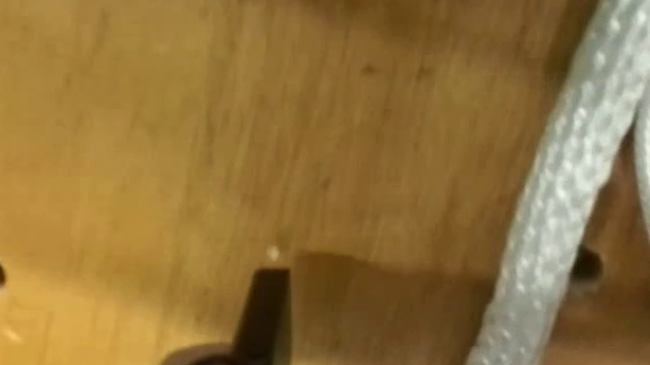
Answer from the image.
(1) Check if the spot at column 293, row 312 is closer to camera than the spot at column 562, row 186.
(1) Yes
(2) No
Solution: 2
(2) For the log: distance between the spot at column 244, row 40 and the wooden table seen at column 118, row 68 in centimeters? Round it.
Solution: 3 centimeters
(3) Distance, the spot at column 417, row 297 to the spot at column 210, row 114 in centimeters? Round it.
Solution: 6 centimeters
